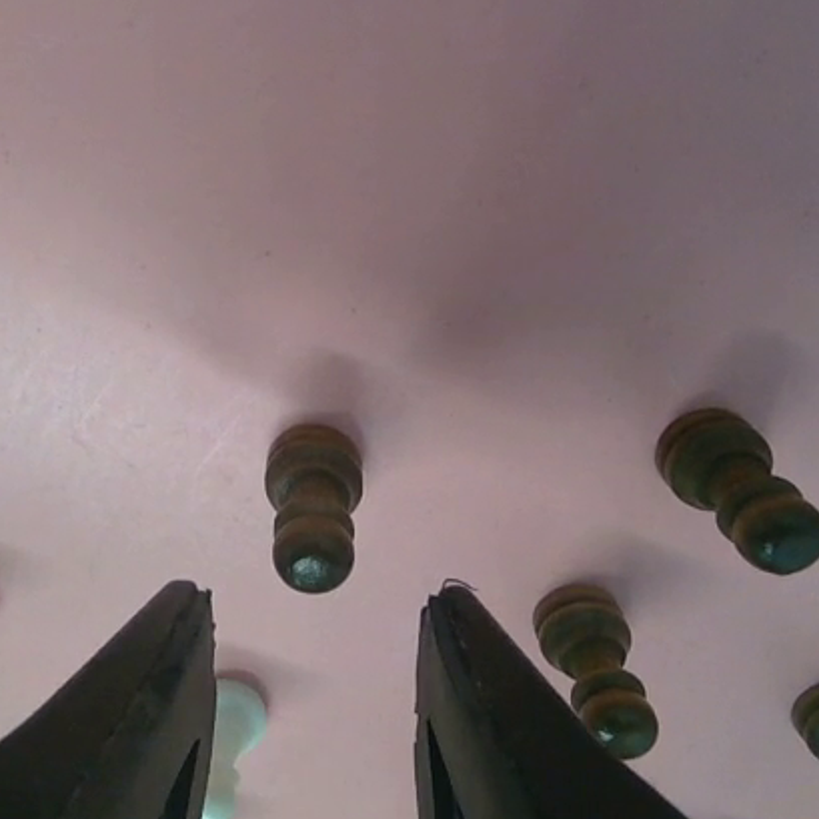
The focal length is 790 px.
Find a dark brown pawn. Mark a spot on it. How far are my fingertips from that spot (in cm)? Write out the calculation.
Where the fingertips would meet: pixel (323, 629), depth ≈ 9.5 cm
Dark brown pawn: pixel (711, 457), depth ≈ 11.8 cm
Ahead = object depth - fingertip depth = 11.8 - 9.5 = 2.3 cm
Right of the fingertips ≈ 5.9 cm
Down from the fingertips ≈ -1.8 cm
Straight-line distance = sqrt(ahead^2 + right^2 + down^2) = sqrt(2.3^2 + 5.9^2 + (-1.8)^2) = 6.6 cm
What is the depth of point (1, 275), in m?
0.12
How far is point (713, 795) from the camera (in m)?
0.16
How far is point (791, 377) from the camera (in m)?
0.12
